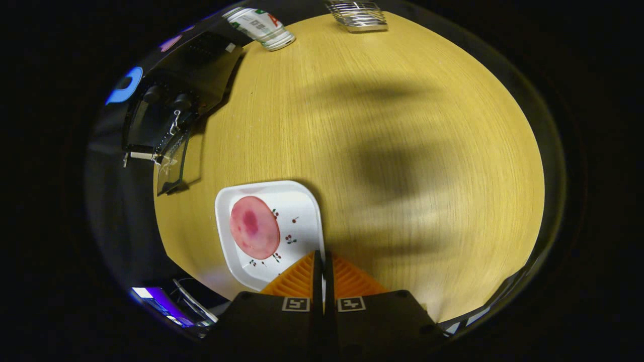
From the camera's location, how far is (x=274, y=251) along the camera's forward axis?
17.8cm

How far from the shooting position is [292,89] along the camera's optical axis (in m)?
0.168

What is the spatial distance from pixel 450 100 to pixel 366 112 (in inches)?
3.70

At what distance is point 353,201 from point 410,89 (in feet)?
0.470

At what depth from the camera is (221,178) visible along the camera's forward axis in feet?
0.717

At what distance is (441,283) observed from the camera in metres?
0.116

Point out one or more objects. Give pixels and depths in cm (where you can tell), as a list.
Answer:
- toaster oven [175,96]
- wire rack [358,15]
- white plate [301,205]: 16.5 cm
- food [255,228]: 18.3 cm
- wooden tabletop [402,126]: 12.9 cm
- can [261,24]

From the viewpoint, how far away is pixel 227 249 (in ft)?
0.645

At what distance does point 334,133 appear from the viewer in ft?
0.500

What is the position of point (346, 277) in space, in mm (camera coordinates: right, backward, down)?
(14, -98, 72)

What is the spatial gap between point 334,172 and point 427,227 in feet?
0.348

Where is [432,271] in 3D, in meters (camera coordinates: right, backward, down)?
(0.109, -0.121, 0.099)

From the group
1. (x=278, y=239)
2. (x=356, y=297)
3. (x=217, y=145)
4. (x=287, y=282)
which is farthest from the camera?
(x=217, y=145)

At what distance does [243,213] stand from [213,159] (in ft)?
0.435

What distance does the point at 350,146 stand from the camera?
147mm

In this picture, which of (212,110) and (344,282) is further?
(212,110)

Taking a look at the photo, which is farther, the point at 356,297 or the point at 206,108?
the point at 206,108

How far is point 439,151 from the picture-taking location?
0.386ft
